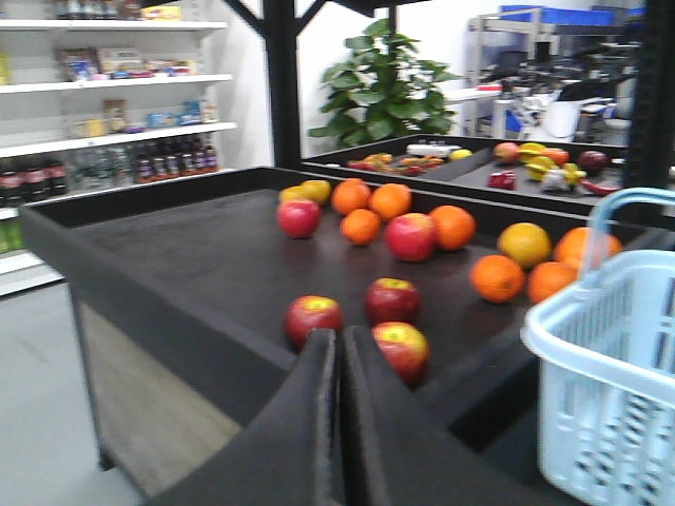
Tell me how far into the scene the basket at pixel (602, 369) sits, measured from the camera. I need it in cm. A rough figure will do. 37 cm
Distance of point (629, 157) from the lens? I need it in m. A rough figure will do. 0.92 m
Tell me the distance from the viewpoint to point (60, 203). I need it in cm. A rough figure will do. 128 cm
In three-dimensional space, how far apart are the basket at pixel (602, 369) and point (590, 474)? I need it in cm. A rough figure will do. 11 cm
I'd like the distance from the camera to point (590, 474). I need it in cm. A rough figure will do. 42 cm
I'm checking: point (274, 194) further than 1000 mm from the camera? yep
